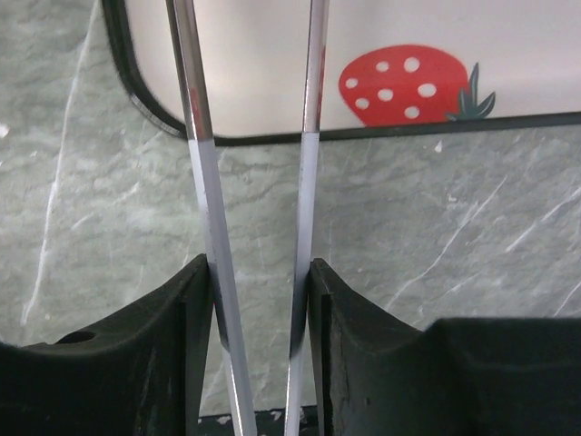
from the camera's view, the thin metal rod near x=189, y=63 is, relative to the strawberry tray near x=445, y=65, on the left.
Camera depth of the thin metal rod near x=189, y=63 relative to the strawberry tray near x=445, y=65: closer.
